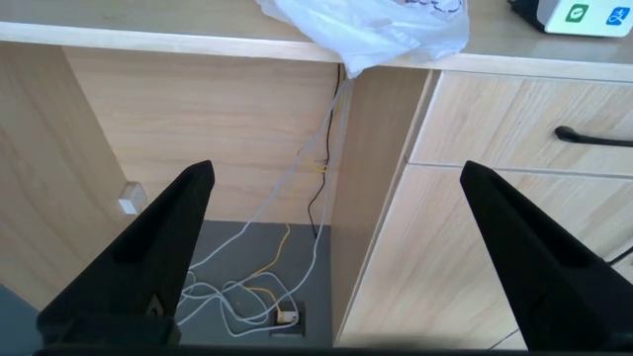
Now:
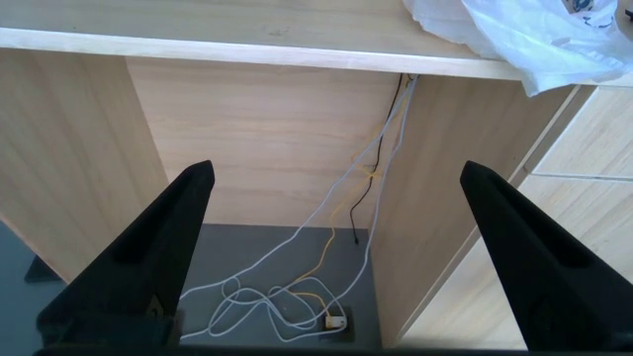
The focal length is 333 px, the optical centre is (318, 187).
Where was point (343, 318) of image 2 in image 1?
[295, 314]
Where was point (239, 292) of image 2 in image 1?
[194, 286]
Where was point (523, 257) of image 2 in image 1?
on the gripper
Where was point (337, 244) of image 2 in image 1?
[292, 240]
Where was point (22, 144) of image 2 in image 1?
out of view
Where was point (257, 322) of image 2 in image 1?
[208, 317]
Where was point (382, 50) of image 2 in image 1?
[195, 32]
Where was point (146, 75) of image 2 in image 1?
[87, 67]
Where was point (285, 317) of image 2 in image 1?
[236, 312]
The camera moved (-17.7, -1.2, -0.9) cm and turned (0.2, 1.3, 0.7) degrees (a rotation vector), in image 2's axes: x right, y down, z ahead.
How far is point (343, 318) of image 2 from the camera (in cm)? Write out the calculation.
In image 1: (295, 314)
Lens distortion: small
With the camera's turn undone = (295, 314) rotated by (-0.2, -1.3, -0.7) degrees = (289, 316)
Shift in x = 289 - 343 = -54 px
Pixels from centre = 289 - 318 = -29 px
Depth = (focal length * move right - pixels from centre * move ahead) / shift = (333 * (-17.7) - (-29) * (-0.9)) / (-54) = (-5894.1 - 26.1) / (-54) = -5920.2 / (-54) = 109.6 cm
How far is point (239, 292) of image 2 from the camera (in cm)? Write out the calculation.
In image 1: (194, 286)
Lens distortion: small
With the camera's turn undone = (194, 286) rotated by (-0.2, -1.3, -0.7) degrees = (186, 290)
Shift in x = 186 - 239 = -53 px
Pixels from centre = 186 - 318 = -132 px
Depth = (focal length * move right - pixels from centre * move ahead) / shift = (333 * (-17.7) - (-132) * (-0.9)) / (-53) = (-5894.1 - 118.8) / (-53) = -6012.9 / (-53) = 113.5 cm
